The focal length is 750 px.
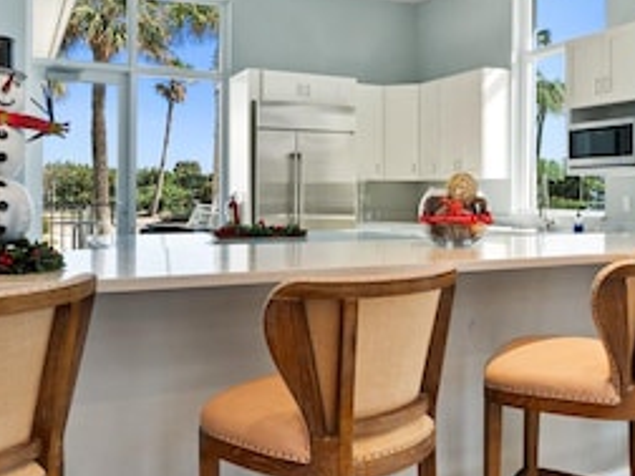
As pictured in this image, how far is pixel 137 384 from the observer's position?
200 cm

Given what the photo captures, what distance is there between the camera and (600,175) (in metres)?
4.75

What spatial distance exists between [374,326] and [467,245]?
103 centimetres

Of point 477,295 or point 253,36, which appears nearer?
point 477,295

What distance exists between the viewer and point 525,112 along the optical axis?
597 centimetres

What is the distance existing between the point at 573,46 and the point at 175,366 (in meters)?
3.67

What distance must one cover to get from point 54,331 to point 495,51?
18.3 feet

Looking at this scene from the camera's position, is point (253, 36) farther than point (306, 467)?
Yes

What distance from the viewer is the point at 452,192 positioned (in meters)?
2.55

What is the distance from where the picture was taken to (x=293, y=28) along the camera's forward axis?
22.1 feet

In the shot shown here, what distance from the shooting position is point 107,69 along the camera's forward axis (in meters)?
6.09

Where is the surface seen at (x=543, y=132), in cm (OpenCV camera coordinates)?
(181, -85, 589)

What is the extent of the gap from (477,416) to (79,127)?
4571mm

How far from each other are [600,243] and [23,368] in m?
2.00

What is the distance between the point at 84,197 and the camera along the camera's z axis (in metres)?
6.12

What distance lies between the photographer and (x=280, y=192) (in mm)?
6172

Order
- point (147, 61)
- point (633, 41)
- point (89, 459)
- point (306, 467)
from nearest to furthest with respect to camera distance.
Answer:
point (306, 467) < point (89, 459) < point (633, 41) < point (147, 61)

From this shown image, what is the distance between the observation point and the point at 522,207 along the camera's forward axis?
235 inches

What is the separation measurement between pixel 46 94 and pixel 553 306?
4616 mm

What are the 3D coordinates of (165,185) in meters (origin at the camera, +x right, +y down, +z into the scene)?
(-1.27, -0.46, 6.37)

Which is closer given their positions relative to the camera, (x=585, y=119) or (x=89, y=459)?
(x=89, y=459)

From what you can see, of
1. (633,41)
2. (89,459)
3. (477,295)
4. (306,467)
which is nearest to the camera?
(306,467)

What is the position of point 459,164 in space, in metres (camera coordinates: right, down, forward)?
(1.20, -0.62, 6.18)
